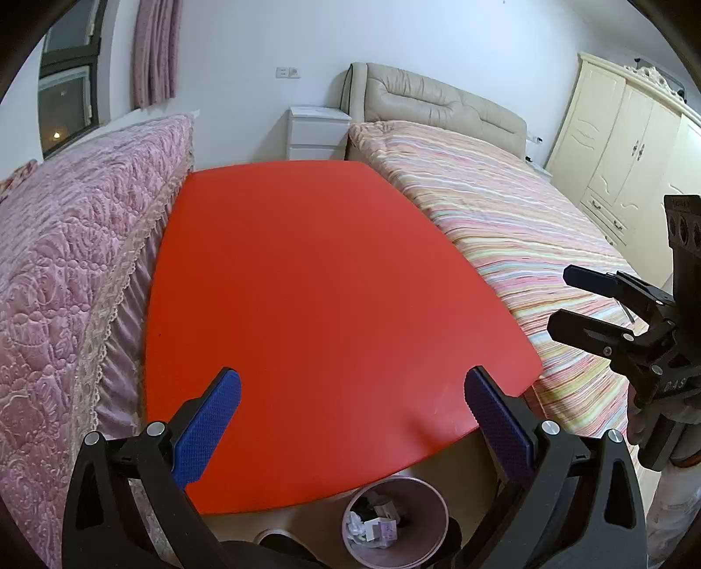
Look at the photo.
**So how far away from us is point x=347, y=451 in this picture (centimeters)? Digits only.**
23

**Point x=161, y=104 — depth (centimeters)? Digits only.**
110

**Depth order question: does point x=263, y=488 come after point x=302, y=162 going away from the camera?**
nope

